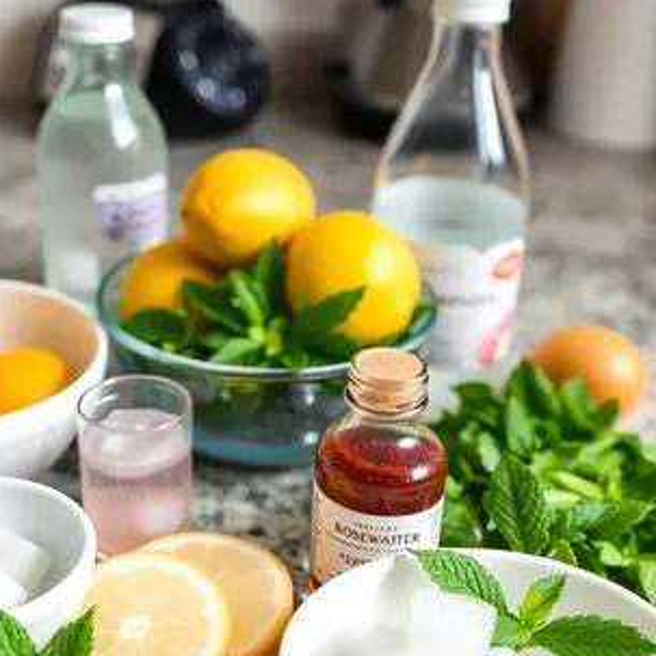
Input: How wide is the small glass of pink liquid at (135, 460) where the fingers would close on it?
Output: 1.9 in
Input: distance camera the bunch of mint at (258, 321)
Output: 33.2 in
Input: Figure out the length of the bunch of mint at (258, 321).
Output: 5.3 in
Input: Quick check: how far is the glass bottle with clear liquid at (464, 174) from the glass bowl at (241, 392)?
Output: 8.6 in
Input: Please report the distance between the lens and the glass bowl at (241, 392).
Output: 33.2 in
